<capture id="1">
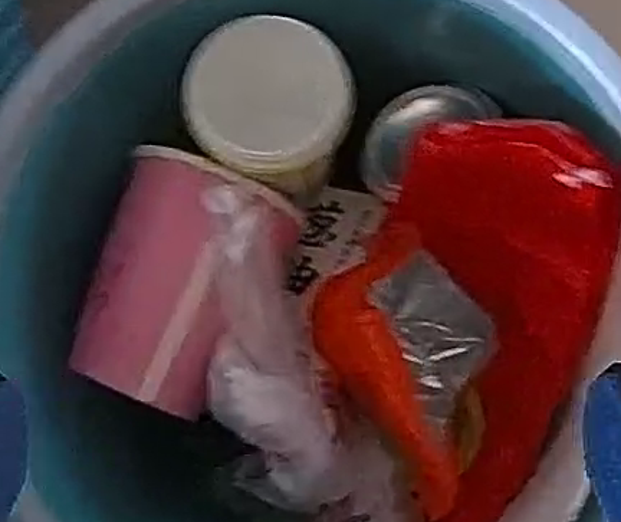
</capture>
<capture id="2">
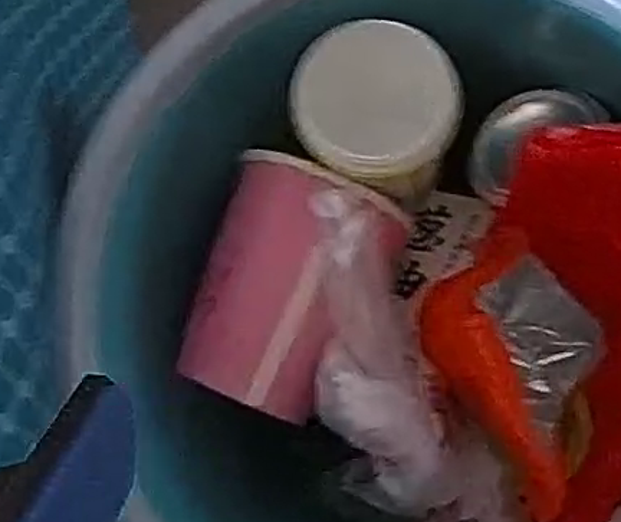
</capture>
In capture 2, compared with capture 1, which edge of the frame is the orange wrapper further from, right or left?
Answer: left
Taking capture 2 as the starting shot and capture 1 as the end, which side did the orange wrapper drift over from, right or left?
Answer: right
